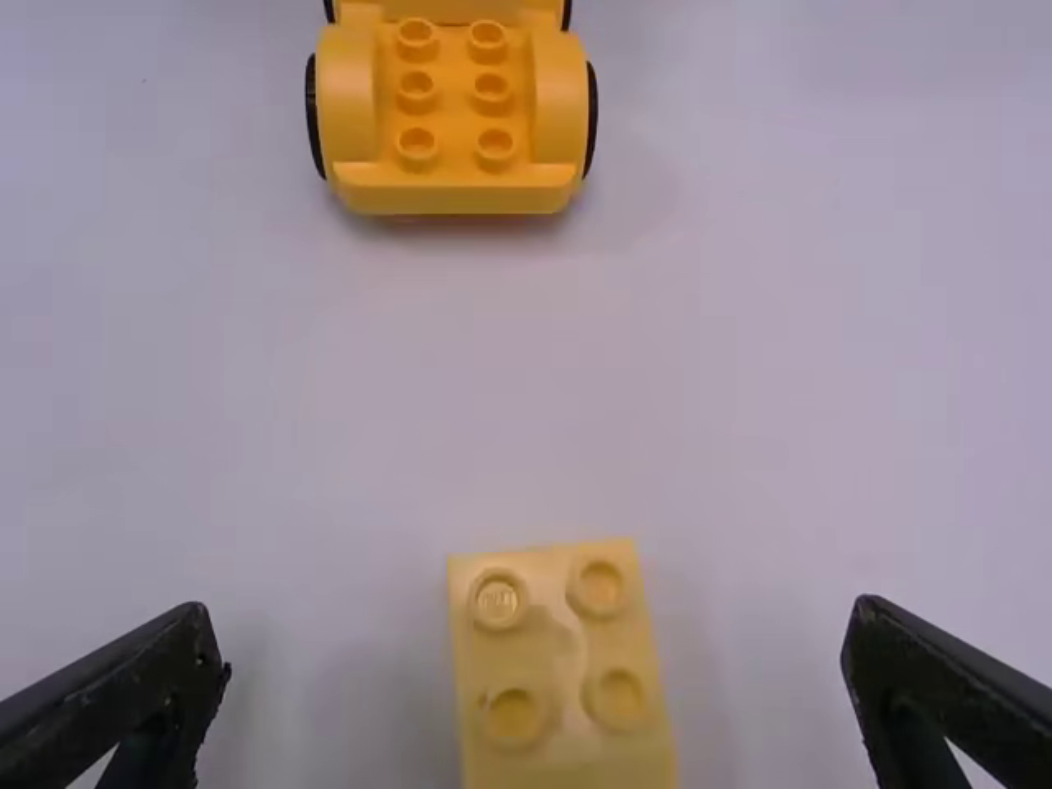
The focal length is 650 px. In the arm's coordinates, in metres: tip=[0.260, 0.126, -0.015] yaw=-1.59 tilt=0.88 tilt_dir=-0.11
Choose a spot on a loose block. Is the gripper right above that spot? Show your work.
Loose block: pixel (559, 666)
Going straight down, the gripper lands at: (529, 640)
Gap right in the picture ~ 0.004 m
Gap up in the picture ~ -0.004 m
Picture right, in the arm's axes = (cos(yaw), sin(yaw)) = (cos(-1.59), sin(-1.59)) = (-0.019, -1.000)
Picture up, in the arm's axes = (-sin(yaw), cos(yaw)) = (1.000, -0.019)
Move = gap right * picture right + gap up * picture up = 0.004 * (-0.019, -1.000) + (-0.004) * (1.000, -0.019) = (-0.004, -0.004) m
Goal = tip + move = (0.260, 0.126) + (-0.004, -0.004) = (0.256, 0.122) m
Length of the move = sqrt((-0.004)**2 + (-0.004)**2) = 0.006 m
Lined up (within 0.02 m)? 0.006 < 0.02, so yes
